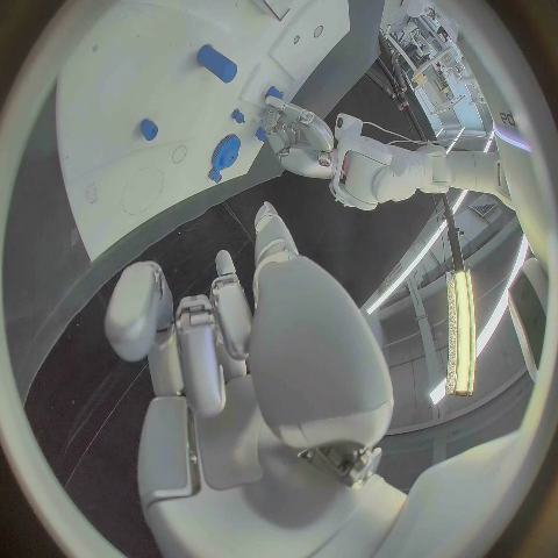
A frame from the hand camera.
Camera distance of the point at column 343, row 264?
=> About 1.075 metres.
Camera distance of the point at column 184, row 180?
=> About 0.214 metres.
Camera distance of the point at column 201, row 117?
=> About 0.140 metres.
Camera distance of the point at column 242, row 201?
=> About 1.007 metres.
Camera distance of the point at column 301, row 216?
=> About 1.006 metres.
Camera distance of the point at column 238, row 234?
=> About 1.030 metres.
